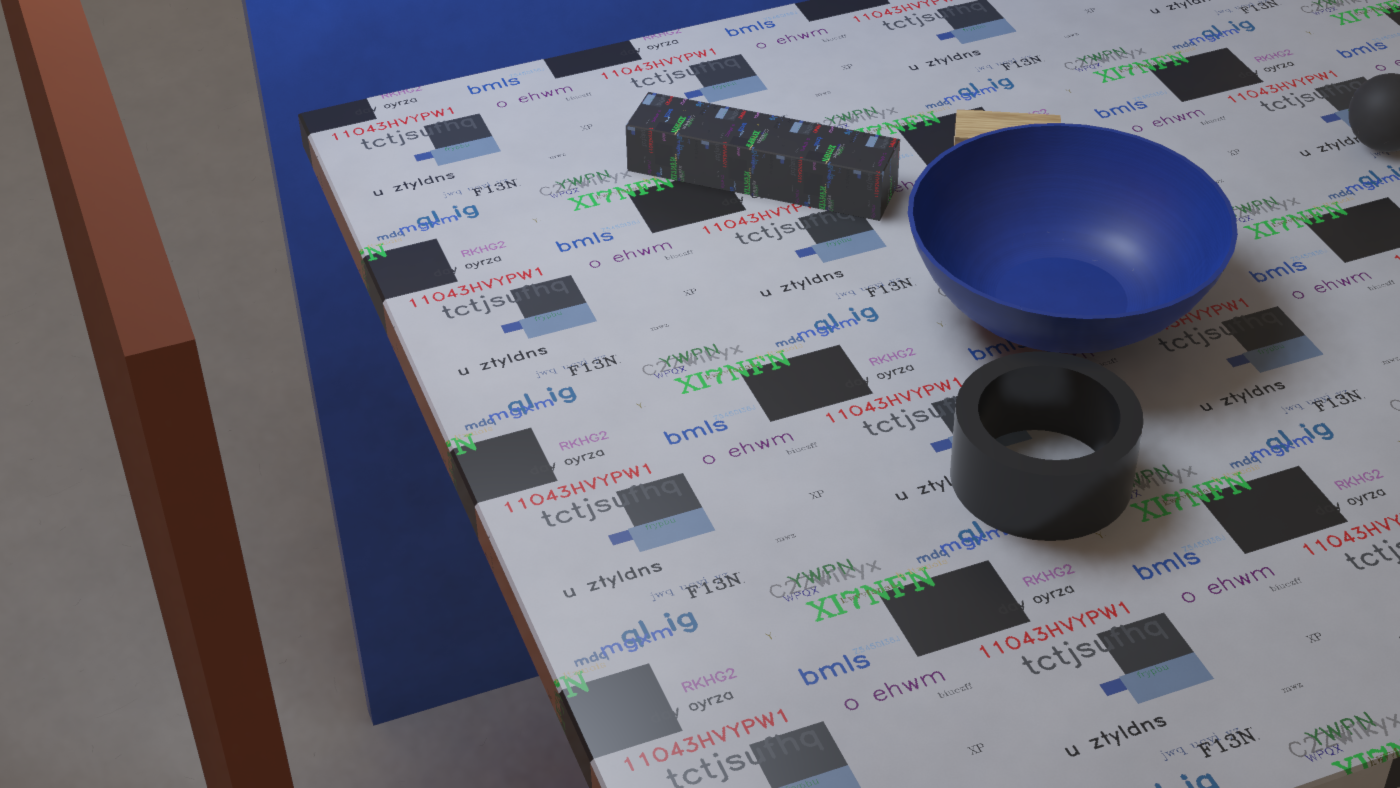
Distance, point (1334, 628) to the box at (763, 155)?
~1.6ft

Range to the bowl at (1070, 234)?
~4.4ft

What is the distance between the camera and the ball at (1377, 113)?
~4.5ft

